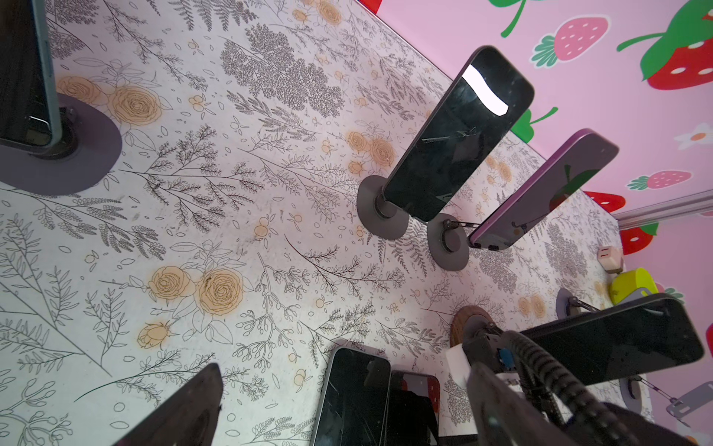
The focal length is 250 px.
**Question:** If the image were rotated by 180 degrees, would the black phone near (355, 391) lie to the left or right of the dark phone near (635, 338)?
**Answer:** right

**Question:** If you number the objects in this photo along a horizontal line so that the dark phone near (635, 338) gets a larger number than the black phone near (355, 391), do you start counting from the right or left?
**Answer:** left

